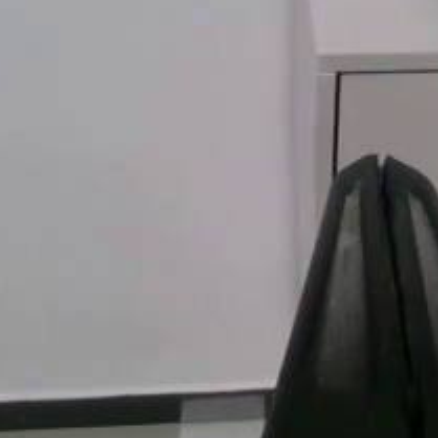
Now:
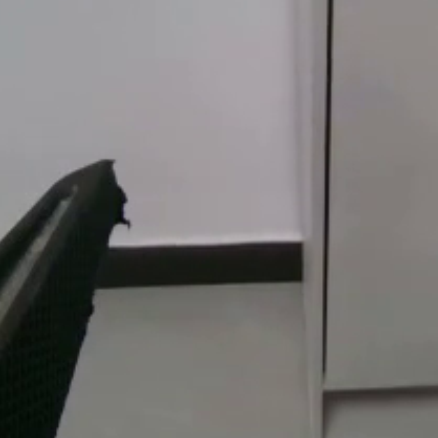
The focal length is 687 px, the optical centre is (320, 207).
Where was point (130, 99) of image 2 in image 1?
[144, 287]
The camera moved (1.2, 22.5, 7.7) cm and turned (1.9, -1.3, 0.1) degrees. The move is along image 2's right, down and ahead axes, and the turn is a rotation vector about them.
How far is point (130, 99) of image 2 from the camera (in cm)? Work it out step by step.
In image 1: (144, 287)
Lens distortion: small
Corrected for the turn = (144, 287) rotated by (-1.9, 1.3, -0.1) degrees = (160, 310)
Parallax in y = 310 - 99 = 211 px
Pixels from centre = 310 - 207 = 103 px
Depth = (focal length * move down - pixels from centre * move ahead) / parallax = (687 * 22.5 - 103 * 7.7) / 211 = (15457.5 - 793.1) / 211 = 14664.4 / 211 = 69.5 cm
